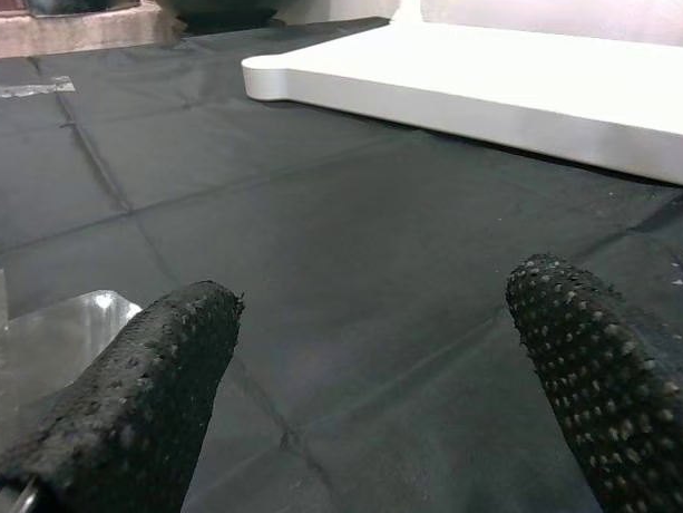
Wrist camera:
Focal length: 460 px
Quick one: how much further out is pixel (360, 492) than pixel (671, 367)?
Roughly 7.1 cm
